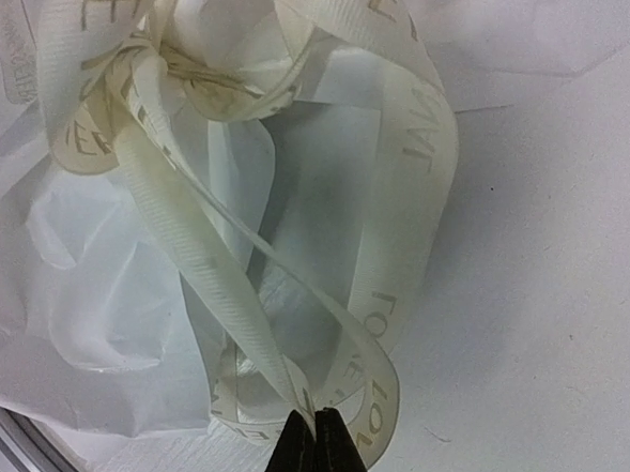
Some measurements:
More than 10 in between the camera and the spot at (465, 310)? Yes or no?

no

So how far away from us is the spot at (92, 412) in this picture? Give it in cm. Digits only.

10.3

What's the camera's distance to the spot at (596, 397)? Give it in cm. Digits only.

13.5

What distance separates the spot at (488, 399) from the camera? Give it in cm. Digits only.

13.7

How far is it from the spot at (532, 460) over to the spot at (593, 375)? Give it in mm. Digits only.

51

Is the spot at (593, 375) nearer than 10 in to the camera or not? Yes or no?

yes

